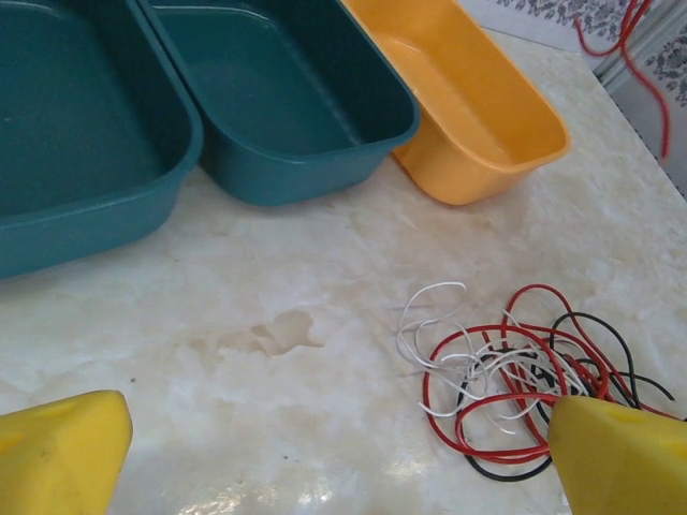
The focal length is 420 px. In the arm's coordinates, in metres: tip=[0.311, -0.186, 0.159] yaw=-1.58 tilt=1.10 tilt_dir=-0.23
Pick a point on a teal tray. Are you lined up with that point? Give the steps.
Teal tray: pixel (101, 126)
Going straight down, the gripper lands at: (222, 484)
Offset right in the image ~ -0.113 m
Offset up in the image ~ 0.203 m
Image right, in the arm's axes = (cos(yaw), sin(yaw)) = (cos(-1.58), sin(-1.58)) = (-0.009, -1.000)
Image up, in the arm's axes = (-sin(yaw), cos(yaw)) = (1.000, -0.009)
Move = offset right * image right + offset up * image up = -0.113 * (-0.009, -1.000) + 0.203 * (1.000, -0.009) = (0.204, 0.111) m
Goal = tip + move = (0.311, -0.186) + (0.204, 0.111) = (0.515, -0.075) m
Distance to move = sqrt(0.204**2 + 0.111**2) = 0.232 m
Lined up (within 0.02 m)? 0.232 >= 0.02, so no
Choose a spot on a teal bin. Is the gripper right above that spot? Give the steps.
Teal bin: pixel (304, 106)
Going straight down, the gripper lands at: (222, 484)
Offset right in the image ~ 0.022 m
Offset up in the image ~ 0.289 m
Image right, in the arm's axes = (cos(yaw), sin(yaw)) = (cos(-1.58), sin(-1.58)) = (-0.009, -1.000)
Image up, in the arm's axes = (-sin(yaw), cos(yaw)) = (1.000, -0.009)
Move = offset right * image right + offset up * image up = 0.022 * (-0.009, -1.000) + 0.289 * (1.000, -0.009) = (0.289, -0.025) m
Goal = tip + move = (0.311, -0.186) + (0.289, -0.025) = (0.600, -0.211) m
Distance to move = sqrt(0.289**2 + (-0.025)**2) = 0.290 m
Lined up (within 0.02 m)? 0.290 >= 0.02, so no
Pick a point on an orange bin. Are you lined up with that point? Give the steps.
Orange bin: pixel (490, 128)
Going straight down, the gripper lands at: (222, 484)
Offset right in the image ~ 0.221 m
Offset up in the image ~ 0.342 m
Image right, in the arm's axes = (cos(yaw), sin(yaw)) = (cos(-1.58), sin(-1.58)) = (-0.009, -1.000)
Image up, in the arm's axes = (-sin(yaw), cos(yaw)) = (1.000, -0.009)
Move = offset right * image right + offset up * image up = 0.221 * (-0.009, -1.000) + 0.342 * (1.000, -0.009) = (0.340, -0.224) m
Goal = tip + move = (0.311, -0.186) + (0.340, -0.224) = (0.651, -0.410) m
Distance to move = sqrt(0.340**2 + (-0.224)**2) = 0.407 m
Lined up (within 0.02 m)? 0.407 >= 0.02, so no
